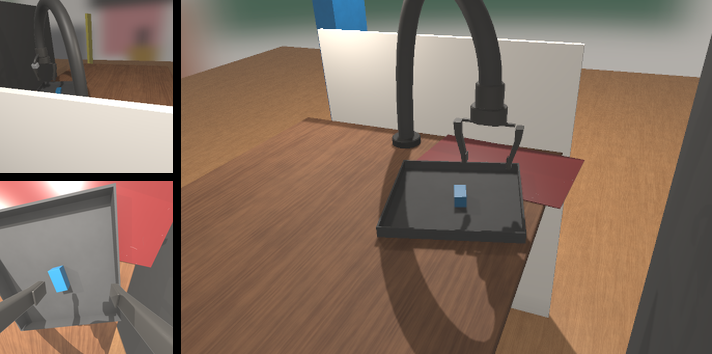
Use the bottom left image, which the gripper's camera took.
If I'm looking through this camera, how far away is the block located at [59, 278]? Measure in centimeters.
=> 18.1 centimeters from the camera.
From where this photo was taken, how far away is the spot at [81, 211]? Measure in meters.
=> The depth is 0.164 meters.
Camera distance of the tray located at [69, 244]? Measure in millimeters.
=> About 184 millimeters from the camera.
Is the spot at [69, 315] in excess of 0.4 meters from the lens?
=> No
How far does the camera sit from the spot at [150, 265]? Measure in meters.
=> It's roughly 0.198 meters from the lens.
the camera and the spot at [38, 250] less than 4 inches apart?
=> No
